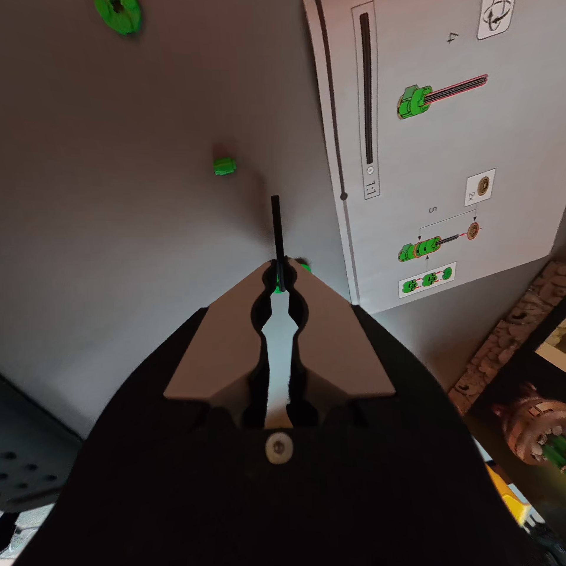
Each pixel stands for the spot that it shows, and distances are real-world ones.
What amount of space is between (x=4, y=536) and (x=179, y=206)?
99.7 centimetres

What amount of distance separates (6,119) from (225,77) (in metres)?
0.10

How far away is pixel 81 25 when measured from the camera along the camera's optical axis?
0.10 metres

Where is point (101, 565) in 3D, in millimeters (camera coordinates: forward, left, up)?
(37, 28, -44)

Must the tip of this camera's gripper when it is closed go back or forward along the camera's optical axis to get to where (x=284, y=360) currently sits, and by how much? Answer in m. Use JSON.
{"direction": "forward", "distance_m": 0.061}

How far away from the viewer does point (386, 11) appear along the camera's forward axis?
0.11 metres

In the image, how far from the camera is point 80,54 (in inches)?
3.99

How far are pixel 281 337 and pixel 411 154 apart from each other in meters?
0.16

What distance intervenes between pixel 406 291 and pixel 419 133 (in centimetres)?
11.5

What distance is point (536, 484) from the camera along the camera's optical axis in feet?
0.67

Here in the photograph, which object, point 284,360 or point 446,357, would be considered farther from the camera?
point 446,357

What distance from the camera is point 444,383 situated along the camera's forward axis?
0.28 meters

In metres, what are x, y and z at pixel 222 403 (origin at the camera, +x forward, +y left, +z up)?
(0.065, 0.016, -0.033)

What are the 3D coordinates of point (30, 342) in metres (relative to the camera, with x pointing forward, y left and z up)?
(0.161, 0.171, -0.040)

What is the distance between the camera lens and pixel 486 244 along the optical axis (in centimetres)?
18.8

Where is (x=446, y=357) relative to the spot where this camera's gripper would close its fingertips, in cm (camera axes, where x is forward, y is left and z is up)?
(10.0, -17.5, -9.3)

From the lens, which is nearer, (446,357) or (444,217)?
(444,217)

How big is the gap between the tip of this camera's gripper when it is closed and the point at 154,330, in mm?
107

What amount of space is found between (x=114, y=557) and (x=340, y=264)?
0.538 ft

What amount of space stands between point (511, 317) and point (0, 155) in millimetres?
385

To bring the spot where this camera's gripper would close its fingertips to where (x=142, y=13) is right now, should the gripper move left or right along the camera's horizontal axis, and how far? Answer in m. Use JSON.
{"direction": "left", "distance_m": 0.057}

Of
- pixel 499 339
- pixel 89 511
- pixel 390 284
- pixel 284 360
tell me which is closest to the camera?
pixel 89 511

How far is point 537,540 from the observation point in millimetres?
2599

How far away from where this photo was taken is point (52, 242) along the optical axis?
13.4 centimetres

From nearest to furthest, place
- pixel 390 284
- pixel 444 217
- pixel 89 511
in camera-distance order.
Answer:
pixel 89 511, pixel 444 217, pixel 390 284

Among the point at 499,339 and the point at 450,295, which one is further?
the point at 499,339

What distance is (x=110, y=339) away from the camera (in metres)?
0.17
